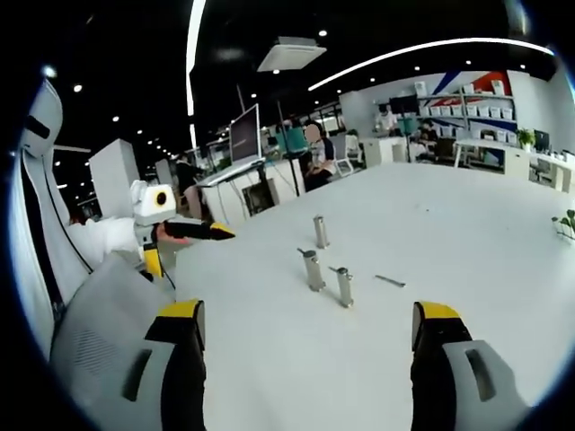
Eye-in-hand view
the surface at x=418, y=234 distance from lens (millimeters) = 336
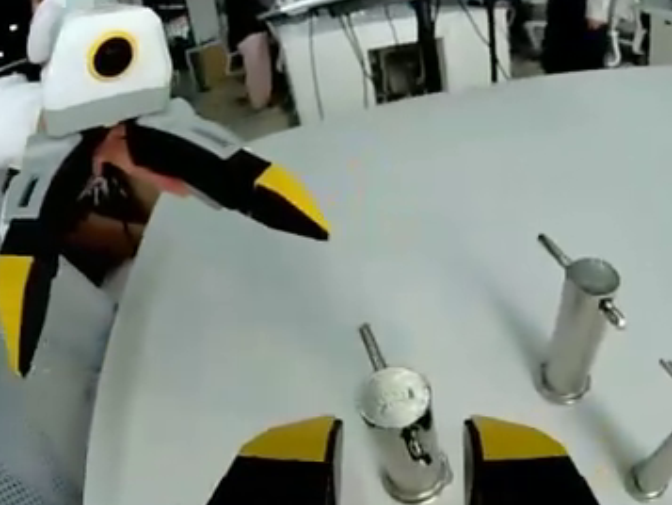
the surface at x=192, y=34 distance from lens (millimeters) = 4103
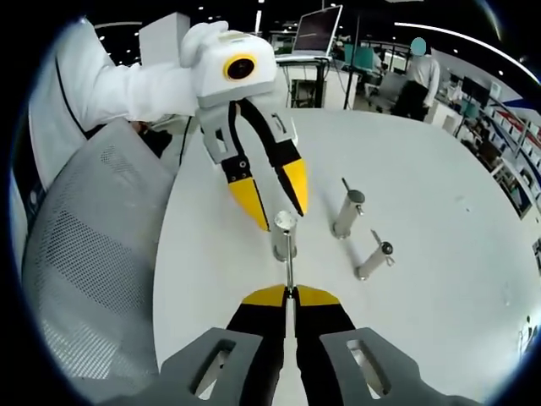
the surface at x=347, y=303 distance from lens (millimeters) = 159
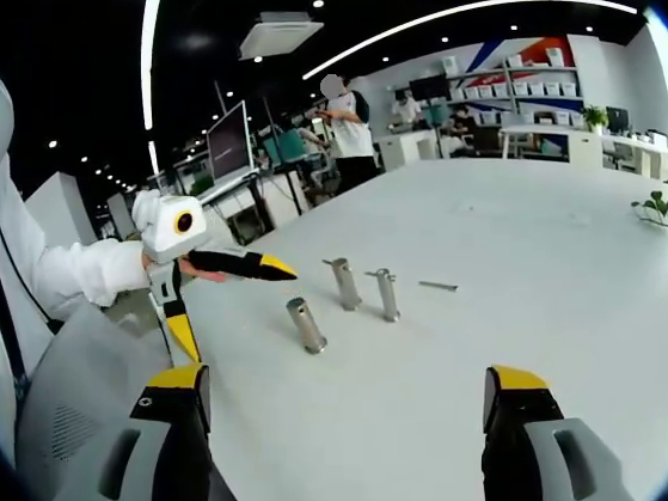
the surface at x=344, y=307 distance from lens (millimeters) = 316
